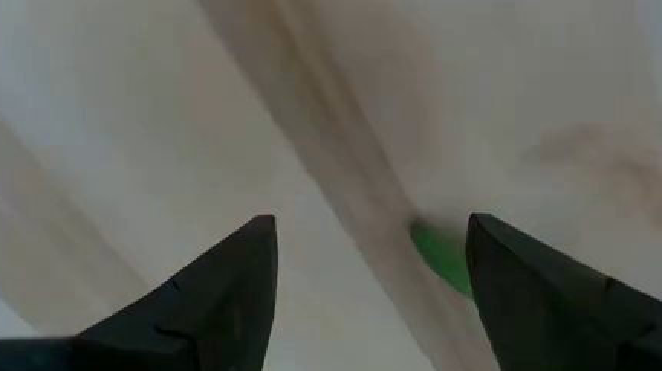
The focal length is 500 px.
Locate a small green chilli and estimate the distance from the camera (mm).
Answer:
[444, 255], 138 mm

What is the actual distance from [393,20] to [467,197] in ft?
0.165

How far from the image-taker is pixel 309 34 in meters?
0.107

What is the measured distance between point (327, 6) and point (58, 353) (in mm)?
87

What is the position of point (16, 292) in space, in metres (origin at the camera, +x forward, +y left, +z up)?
(0.130, 0.083, -0.028)

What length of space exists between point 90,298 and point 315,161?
0.235ft

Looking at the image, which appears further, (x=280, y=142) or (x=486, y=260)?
(x=280, y=142)

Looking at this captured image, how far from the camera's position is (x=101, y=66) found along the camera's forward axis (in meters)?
0.106

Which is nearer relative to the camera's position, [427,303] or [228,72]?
[228,72]

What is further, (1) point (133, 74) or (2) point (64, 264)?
(2) point (64, 264)

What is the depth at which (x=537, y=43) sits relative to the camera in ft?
0.371

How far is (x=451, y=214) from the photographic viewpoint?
0.132 m

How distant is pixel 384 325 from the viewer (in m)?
0.148

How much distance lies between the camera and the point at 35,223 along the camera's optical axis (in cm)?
12.2

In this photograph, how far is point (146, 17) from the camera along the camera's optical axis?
10.2 cm

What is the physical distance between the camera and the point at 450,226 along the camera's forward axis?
134 millimetres

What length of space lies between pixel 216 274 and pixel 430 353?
0.322 ft

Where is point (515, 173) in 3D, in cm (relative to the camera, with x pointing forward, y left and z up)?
(12.8, -4.8, 0.3)
